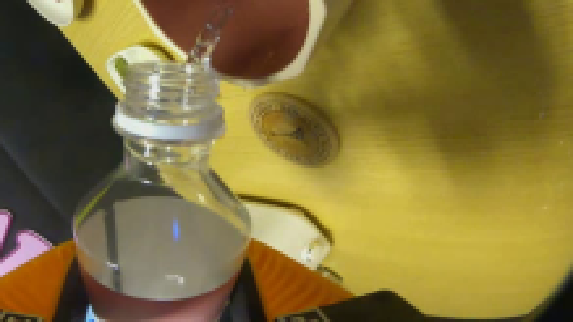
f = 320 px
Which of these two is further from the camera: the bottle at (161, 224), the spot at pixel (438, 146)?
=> the spot at pixel (438, 146)
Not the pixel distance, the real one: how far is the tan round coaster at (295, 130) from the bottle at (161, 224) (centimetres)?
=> 22.6 centimeters
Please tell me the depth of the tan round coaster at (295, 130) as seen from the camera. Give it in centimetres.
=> 30.4 centimeters
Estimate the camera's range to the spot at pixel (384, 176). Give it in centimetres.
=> 30.4 centimeters
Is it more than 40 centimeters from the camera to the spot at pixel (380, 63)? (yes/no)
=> no
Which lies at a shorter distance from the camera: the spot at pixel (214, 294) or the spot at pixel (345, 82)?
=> the spot at pixel (214, 294)
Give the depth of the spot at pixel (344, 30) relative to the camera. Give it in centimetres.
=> 19.4 centimeters
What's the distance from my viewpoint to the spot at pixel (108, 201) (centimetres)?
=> 8.9 centimeters
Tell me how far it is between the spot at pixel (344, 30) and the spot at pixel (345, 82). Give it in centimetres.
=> 4.8 centimeters
